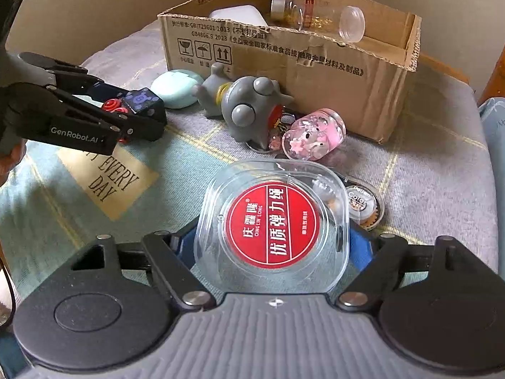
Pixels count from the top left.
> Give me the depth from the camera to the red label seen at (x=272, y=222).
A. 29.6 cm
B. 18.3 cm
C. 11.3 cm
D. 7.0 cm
C
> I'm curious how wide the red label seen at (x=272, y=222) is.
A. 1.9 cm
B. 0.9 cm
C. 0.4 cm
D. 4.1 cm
D
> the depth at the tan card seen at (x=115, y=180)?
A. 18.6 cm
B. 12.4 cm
A
